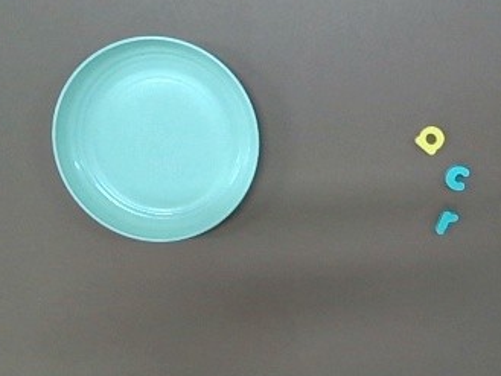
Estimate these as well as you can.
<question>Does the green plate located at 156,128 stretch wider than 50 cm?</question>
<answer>no</answer>
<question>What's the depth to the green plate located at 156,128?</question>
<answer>0.580 m</answer>
